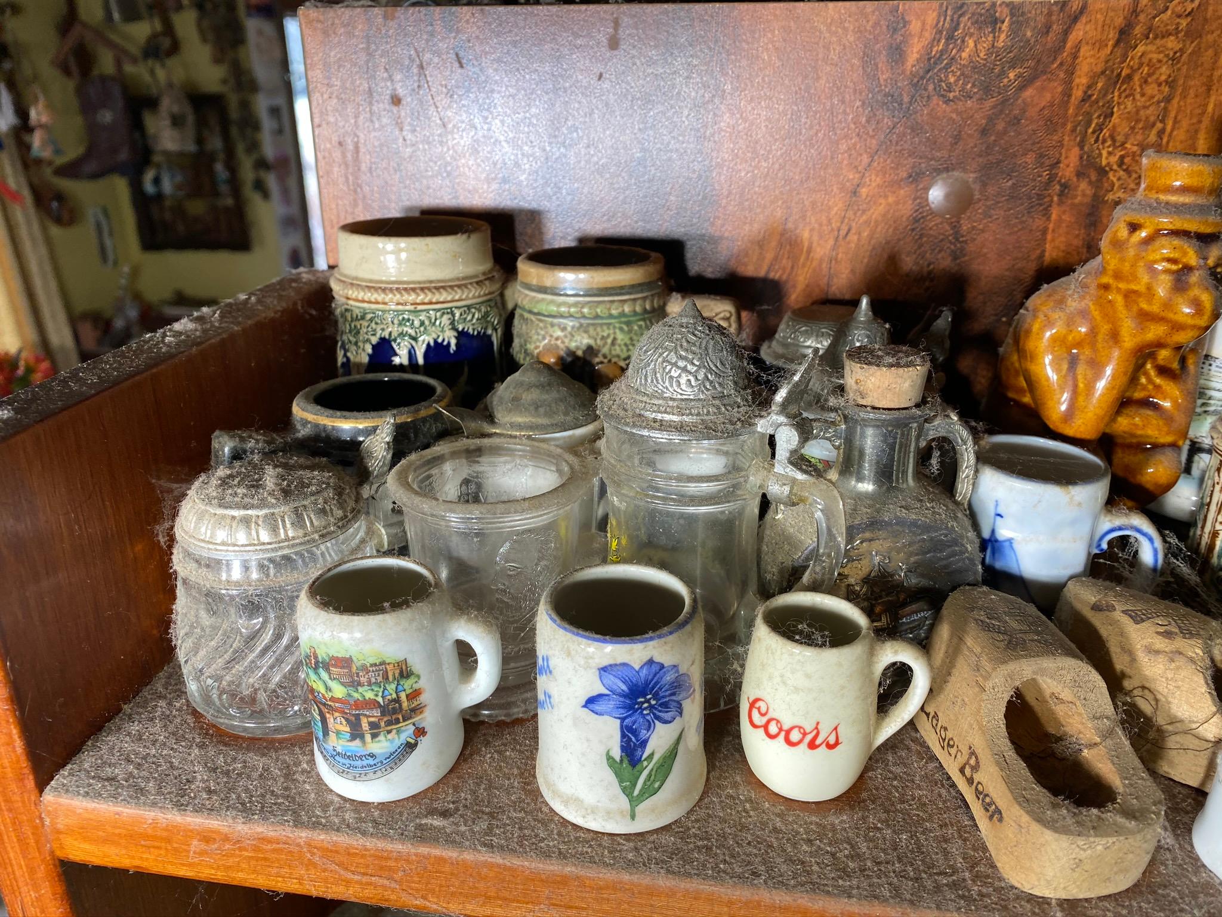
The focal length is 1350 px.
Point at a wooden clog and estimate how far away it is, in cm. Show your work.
Pixel: (1037, 750)
Edges: (954, 593), (1113, 892)
Apparent size = √((1113 - 954)² + (892 - 593)²) = 339 px
Physical size ≈ 6.2 cm
Distance from the camera = focal length × physical size / apparent size = 1350 × 6.2 / 339 = 24.7 cm
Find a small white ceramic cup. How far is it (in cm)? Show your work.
Pixel: (621, 698)
Edges: (619, 564), (623, 833)
Apparent size = √((623 - 619)² + (833 - 564)²) = 269 px
Physical size ≈ 4.9 cm
Distance from the camera = focal length × physical size / apparent size = 1350 × 4.9 / 269 = 24.6 cm
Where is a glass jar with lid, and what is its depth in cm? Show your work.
Pixel: (700, 480)
Edges: (660, 323), (733, 701)
Apparent size = √((733 - 660)² + (701 - 323)²) = 385 px
Physical size ≈ 8.1 cm
Distance from the camera = focal length × physical size / apparent size = 1350 × 8.1 / 385 = 28.4 cm
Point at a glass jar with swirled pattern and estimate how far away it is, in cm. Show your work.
Pixel: (257, 583)
Edges: (225, 728), (284, 456)
Apparent size = √((284 - 225)² + (728 - 456)²) = 278 px
Physical size ≈ 5.6 cm
Distance from the camera = focal length × physical size / apparent size = 1350 × 5.6 / 278 = 27.2 cm
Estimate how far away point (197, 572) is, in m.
0.27
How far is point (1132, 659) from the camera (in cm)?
26.4
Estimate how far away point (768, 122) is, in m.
0.37
